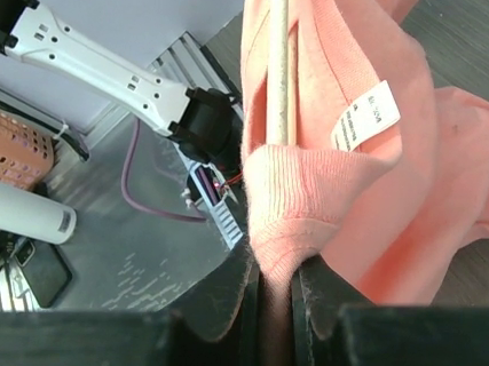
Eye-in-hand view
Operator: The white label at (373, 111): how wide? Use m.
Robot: 0.015
